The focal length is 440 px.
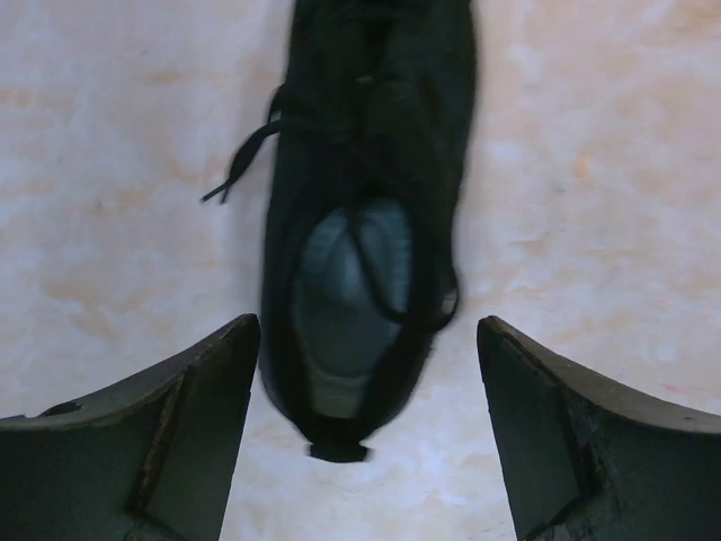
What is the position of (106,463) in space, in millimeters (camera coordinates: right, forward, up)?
(-38, 64, -29)

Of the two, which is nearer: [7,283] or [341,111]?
[341,111]

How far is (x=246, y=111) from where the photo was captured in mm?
251

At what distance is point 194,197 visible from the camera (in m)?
0.249

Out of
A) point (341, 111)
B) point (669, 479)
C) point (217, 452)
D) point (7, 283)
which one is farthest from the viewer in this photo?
point (7, 283)

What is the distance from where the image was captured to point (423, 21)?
0.608 feet

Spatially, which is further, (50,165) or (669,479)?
(50,165)

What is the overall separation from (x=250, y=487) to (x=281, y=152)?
0.187m

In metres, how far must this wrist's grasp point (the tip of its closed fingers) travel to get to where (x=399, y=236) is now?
0.037

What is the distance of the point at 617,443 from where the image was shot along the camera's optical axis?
6.5 centimetres

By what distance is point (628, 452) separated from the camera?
0.206 feet

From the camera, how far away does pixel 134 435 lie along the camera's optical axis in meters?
0.072

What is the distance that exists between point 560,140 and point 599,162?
0.089ft

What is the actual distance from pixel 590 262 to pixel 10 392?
0.338 m

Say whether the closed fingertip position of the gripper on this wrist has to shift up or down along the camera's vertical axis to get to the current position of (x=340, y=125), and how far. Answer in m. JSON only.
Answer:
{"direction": "up", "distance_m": 0.071}

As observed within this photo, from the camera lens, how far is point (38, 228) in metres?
0.246

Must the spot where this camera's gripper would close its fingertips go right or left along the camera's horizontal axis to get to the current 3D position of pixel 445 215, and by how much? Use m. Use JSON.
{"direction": "right", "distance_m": 0.029}

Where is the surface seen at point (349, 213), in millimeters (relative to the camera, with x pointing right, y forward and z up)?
(-6, 164, 22)

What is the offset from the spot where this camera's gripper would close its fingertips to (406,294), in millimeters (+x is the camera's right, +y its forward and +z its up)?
(14, 15, 10)

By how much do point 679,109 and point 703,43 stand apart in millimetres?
43

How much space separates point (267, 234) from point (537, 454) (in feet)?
0.392

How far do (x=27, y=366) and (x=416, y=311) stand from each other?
0.743ft

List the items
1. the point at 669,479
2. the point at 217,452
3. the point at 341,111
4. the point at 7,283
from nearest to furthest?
1. the point at 669,479
2. the point at 217,452
3. the point at 341,111
4. the point at 7,283

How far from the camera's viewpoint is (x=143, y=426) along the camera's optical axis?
7.5 cm

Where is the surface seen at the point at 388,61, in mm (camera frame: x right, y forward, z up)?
(9, 171, 82)

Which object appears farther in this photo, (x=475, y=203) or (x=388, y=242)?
(x=475, y=203)

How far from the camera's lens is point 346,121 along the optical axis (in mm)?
157
